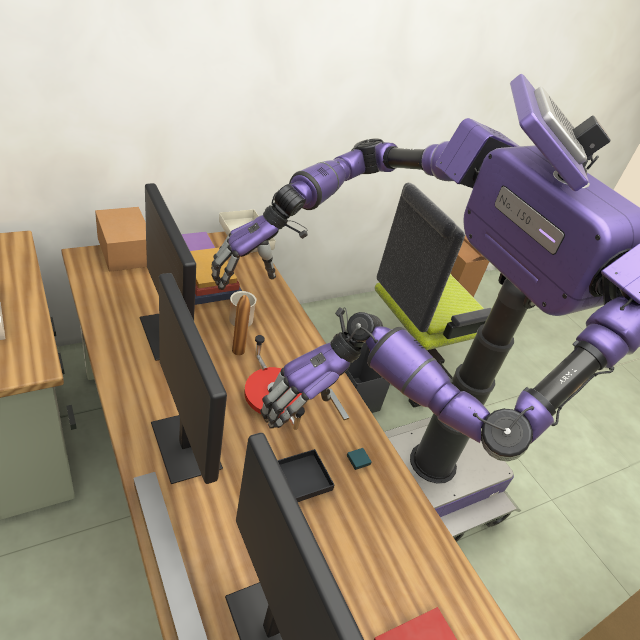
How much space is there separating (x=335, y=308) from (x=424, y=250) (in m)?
1.160

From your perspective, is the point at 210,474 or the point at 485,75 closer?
the point at 210,474

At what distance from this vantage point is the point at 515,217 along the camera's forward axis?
166.5 cm

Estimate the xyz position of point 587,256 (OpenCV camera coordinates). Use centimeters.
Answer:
(68.7, -16.3, 147.7)

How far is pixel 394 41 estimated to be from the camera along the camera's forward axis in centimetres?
268.3

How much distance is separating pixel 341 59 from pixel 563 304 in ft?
5.430

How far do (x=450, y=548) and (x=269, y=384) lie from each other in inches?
30.38

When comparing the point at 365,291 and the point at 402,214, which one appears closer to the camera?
the point at 402,214

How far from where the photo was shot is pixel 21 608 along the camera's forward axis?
2.039 meters

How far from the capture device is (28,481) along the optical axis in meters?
2.179

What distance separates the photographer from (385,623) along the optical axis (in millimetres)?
1492

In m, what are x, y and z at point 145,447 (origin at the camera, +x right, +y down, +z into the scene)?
(-0.534, 0.390, 1.762)

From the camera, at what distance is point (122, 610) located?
209.1 centimetres

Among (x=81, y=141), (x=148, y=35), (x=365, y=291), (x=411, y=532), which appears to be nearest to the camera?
(x=411, y=532)

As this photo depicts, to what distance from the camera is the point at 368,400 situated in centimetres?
290.6

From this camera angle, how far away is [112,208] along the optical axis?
8.558ft

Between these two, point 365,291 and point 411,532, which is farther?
point 365,291

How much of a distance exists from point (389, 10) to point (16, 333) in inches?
81.00

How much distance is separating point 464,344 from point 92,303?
224.7 centimetres

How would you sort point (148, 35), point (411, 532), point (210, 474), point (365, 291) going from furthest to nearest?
point (365, 291) > point (148, 35) > point (411, 532) > point (210, 474)

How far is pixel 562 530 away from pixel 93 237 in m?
2.567

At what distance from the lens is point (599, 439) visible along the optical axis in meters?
3.158

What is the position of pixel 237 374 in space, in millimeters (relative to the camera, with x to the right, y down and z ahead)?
(-294, 194, 2052)
